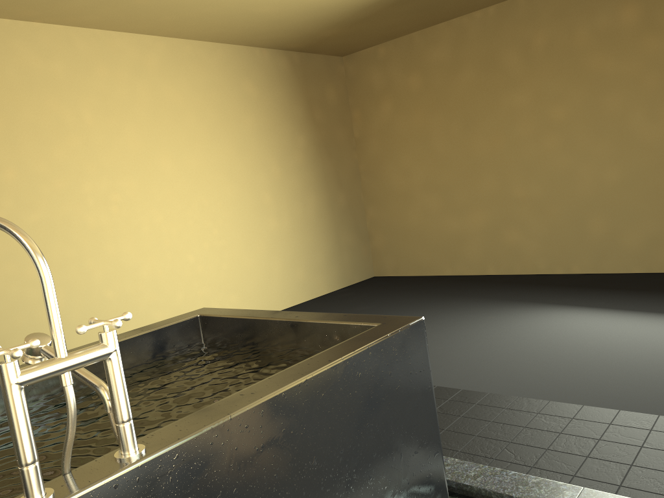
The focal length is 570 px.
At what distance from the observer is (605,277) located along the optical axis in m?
5.13

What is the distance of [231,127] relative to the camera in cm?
549

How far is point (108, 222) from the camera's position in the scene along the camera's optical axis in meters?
4.51

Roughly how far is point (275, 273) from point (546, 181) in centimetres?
279

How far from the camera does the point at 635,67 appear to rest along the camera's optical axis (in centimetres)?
487

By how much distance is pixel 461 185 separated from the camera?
20.0ft

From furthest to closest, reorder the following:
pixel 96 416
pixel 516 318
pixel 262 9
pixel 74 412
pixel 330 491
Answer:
pixel 262 9 → pixel 516 318 → pixel 96 416 → pixel 330 491 → pixel 74 412

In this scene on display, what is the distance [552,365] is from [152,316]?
10.3ft

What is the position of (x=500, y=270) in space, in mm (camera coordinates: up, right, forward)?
(-317, 1749, 5975)

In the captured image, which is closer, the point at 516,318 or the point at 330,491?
the point at 330,491

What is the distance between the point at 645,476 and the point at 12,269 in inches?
153

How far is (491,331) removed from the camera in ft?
13.2

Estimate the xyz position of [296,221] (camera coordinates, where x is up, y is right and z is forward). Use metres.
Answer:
(0.20, -0.37, 6.09)

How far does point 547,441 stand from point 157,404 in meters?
1.61

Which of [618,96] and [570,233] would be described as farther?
[570,233]

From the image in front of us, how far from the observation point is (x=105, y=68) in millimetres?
4559

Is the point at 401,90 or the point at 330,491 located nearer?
the point at 330,491

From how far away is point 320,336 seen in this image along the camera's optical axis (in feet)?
6.04

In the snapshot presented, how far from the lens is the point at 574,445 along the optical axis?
2.30 meters

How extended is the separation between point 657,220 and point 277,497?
4.79 meters

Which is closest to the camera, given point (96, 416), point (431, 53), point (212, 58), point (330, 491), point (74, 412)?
point (74, 412)

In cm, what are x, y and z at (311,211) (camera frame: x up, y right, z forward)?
(32, -22, 627)

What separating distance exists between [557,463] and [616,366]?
3.59ft
